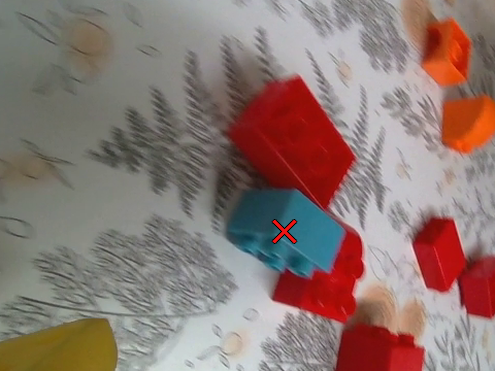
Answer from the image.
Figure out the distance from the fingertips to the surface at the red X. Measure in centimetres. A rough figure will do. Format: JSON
{"estimate_cm": 5}
